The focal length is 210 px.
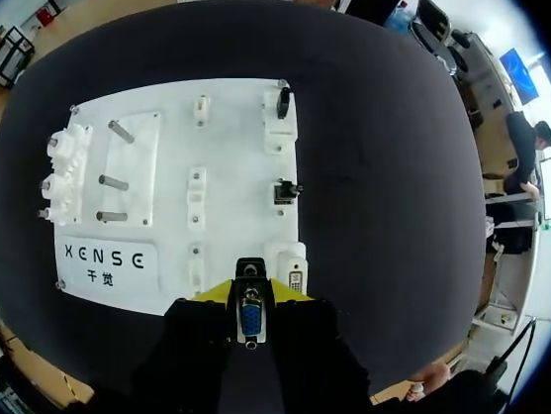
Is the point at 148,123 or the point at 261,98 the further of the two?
the point at 261,98

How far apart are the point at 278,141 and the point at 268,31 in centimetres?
19.4

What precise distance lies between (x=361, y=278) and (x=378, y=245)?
4.4cm

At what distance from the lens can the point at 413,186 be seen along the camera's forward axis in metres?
0.239

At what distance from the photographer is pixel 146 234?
17.3 cm

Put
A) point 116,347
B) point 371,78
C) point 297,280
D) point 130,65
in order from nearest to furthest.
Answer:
point 297,280 → point 116,347 → point 130,65 → point 371,78

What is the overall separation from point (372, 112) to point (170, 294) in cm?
31.8

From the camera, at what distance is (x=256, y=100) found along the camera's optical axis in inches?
7.94

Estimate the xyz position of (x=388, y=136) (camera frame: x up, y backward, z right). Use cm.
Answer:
(9.2, -23.7, 15.0)

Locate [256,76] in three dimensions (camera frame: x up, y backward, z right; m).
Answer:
(0.154, -0.213, -0.020)

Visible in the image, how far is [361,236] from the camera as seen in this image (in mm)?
220

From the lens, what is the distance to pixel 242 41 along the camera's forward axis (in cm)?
21.5

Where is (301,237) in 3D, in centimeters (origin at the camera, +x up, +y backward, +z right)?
(-3.0, -20.8, 2.6)

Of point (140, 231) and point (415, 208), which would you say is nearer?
point (140, 231)

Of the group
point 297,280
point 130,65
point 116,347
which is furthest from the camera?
point 130,65

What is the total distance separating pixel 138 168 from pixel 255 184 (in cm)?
11.7

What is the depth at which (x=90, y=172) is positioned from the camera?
0.164 m

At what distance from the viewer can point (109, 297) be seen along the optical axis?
0.514 ft

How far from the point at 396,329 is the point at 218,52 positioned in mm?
443

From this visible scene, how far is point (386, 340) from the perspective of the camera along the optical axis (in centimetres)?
22.0

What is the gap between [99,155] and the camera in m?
0.167

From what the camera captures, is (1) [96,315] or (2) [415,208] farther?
(2) [415,208]

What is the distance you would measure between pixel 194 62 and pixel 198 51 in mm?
24
